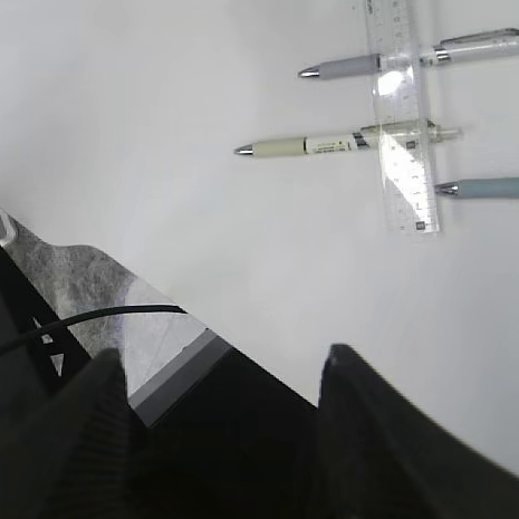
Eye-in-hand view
Depth estimate for the ruler located at x=400, y=123, please.
a) 34.4 centimetres b) 17.1 centimetres c) 138.0 centimetres d) 68.9 centimetres
Answer: a
How far laterally do the gripper fingers have to travel to be aligned with the ruler located at x=400, y=123?
a) left 11.8 centimetres b) right 11.8 centimetres
Answer: b
